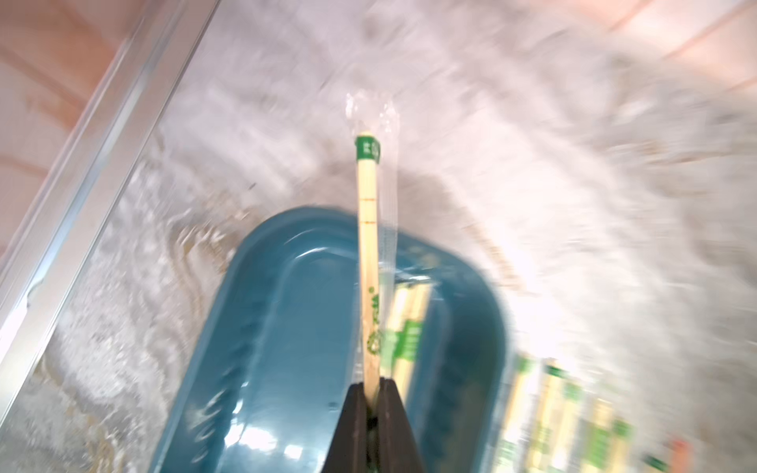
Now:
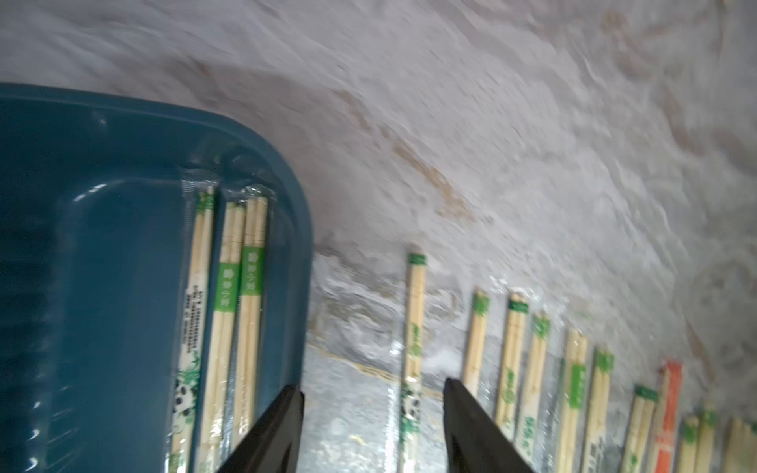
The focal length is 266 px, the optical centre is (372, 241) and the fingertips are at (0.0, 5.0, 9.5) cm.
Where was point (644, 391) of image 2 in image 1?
[654, 461]
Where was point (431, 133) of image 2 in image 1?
[496, 219]
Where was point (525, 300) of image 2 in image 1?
[560, 367]
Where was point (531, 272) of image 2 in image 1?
[567, 345]
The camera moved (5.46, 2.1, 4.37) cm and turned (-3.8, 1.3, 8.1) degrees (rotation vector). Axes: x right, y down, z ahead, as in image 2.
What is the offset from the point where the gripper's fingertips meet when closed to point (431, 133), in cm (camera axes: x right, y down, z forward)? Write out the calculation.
Match in image 1: (496, 219)
Lens distortion: small
Without the rotation = (496, 219) rotated by (3.8, -1.3, -8.1) degrees = (484, 185)
Disparity in x = 484 - 431 = 53 px
Pixels from centre = 484 - 372 = 112 px
Depth = (focal length * move right - pixels from centre * move ahead) / disparity = (266 * 5.46 - 112 * 4.37) / 53 = (1452.36 - 489.44) / 53 = 962.92 / 53 = 18.2 cm
Right of the camera ≈ 4.0 cm
Down from the camera ≈ -6.9 cm
Offset = (right, down, depth) - fingertips = (4.0, -6.9, 18.2) - (0.0, 5.0, 9.5) = (4.0, -11.9, 8.7) cm
Between the fingers? no
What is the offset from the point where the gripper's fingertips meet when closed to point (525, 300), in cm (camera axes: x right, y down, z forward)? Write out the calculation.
Match in image 1: (560, 367)
Lens distortion: small
Without the rotation = (560, 367) rotated by (3.8, -1.3, -8.1) degrees = (561, 318)
Disparity in x = 561 - 525 = 36 px
Pixels from centre = 561 - 372 = 189 px
Depth = (focal length * move right - pixels from centre * move ahead) / disparity = (266 * 5.46 - 189 * 4.37) / 36 = (1452.36 - 825.93) / 36 = 626.43 / 36 = 17.4 cm
Right of the camera ≈ 10.1 cm
Down from the camera ≈ 3.6 cm
Offset = (right, down, depth) - fingertips = (10.1, 3.6, 17.4) - (0.0, 5.0, 9.5) = (10.1, -1.4, 7.9) cm
Between the fingers? no
